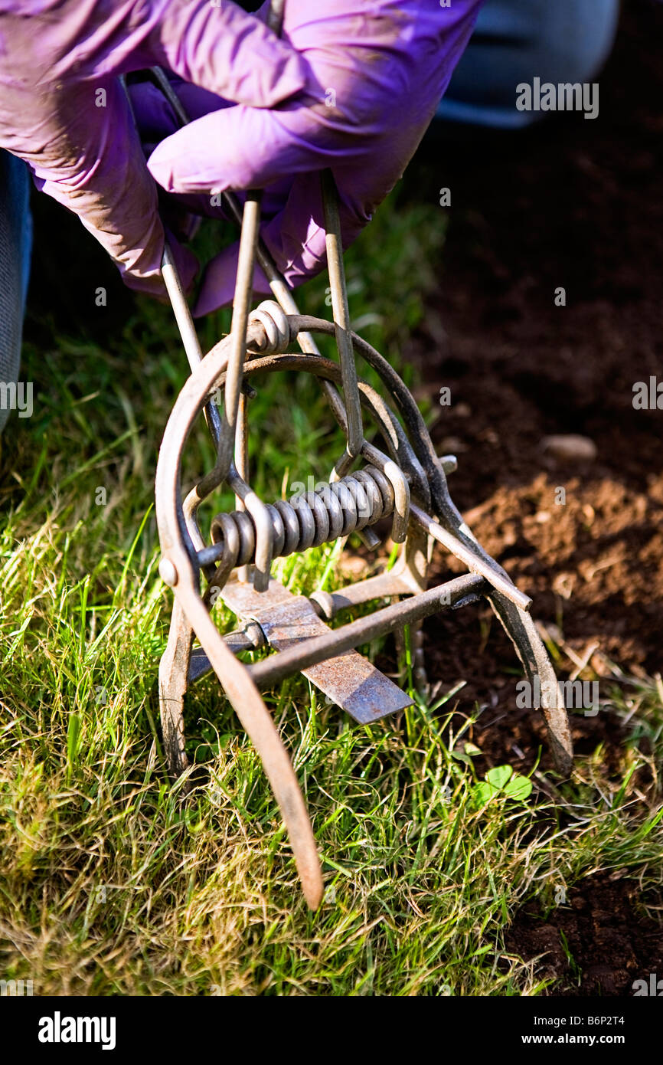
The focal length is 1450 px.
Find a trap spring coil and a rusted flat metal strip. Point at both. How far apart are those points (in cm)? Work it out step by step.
Trap spring coil: pixel (307, 518), depth ≈ 37.6 cm
Rusted flat metal strip: pixel (330, 673), depth ≈ 40.7 cm
Difference in the image plane ≈ 4.4 cm
Depth difference = 40.7 - 37.6 = 3.1 cm
Straight-line distance = √(difference in the image plane² + depth difference²) = √(4.4² + 3.1²) = 5.4 cm
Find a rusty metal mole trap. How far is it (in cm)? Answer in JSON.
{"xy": [308, 527], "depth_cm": 37.7}
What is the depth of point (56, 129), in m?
0.36
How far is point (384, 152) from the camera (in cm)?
36.3
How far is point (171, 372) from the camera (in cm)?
53.9
